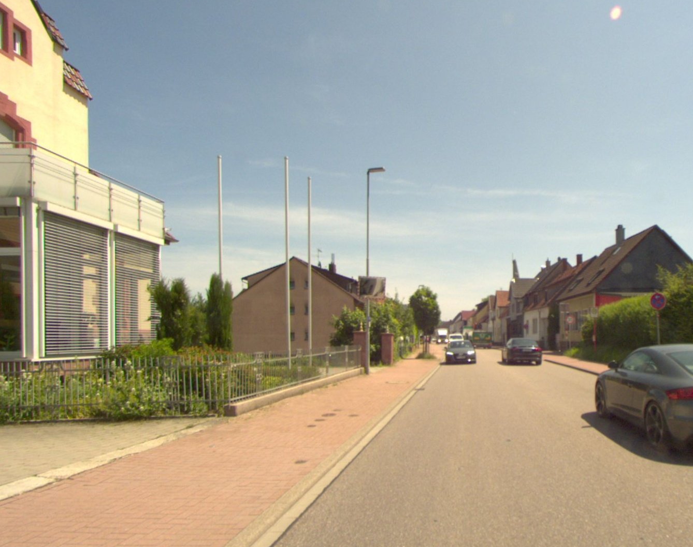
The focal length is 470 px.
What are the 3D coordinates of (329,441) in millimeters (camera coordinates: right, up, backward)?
(-211, -2666, -7515)

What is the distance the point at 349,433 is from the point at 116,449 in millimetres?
3345

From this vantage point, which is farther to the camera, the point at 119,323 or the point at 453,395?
the point at 119,323

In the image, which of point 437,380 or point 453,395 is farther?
point 437,380

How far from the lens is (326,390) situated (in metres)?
14.0

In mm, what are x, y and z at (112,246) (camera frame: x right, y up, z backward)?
(-5601, 566, -14118)

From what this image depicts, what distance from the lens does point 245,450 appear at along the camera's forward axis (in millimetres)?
7250

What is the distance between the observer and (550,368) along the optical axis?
21.0 metres

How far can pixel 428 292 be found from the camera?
3313 cm

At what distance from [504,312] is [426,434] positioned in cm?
6818

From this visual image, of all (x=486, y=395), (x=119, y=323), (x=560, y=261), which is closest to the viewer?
(x=486, y=395)

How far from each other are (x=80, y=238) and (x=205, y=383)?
6.54 m

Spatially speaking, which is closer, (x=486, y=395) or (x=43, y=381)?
(x=43, y=381)

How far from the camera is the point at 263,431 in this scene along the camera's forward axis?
8532mm

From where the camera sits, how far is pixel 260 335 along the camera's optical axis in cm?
5419

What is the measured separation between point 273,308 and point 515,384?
41745 mm

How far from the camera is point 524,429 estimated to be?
24.6 feet

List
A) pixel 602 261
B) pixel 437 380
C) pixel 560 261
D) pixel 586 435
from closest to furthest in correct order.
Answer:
pixel 586 435 → pixel 437 380 → pixel 602 261 → pixel 560 261

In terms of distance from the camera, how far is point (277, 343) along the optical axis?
176ft

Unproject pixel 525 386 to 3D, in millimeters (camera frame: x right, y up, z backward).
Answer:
(5690, -3512, -13806)

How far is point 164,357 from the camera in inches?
408

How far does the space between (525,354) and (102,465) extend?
1939cm

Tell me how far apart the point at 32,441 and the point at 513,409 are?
8638 mm
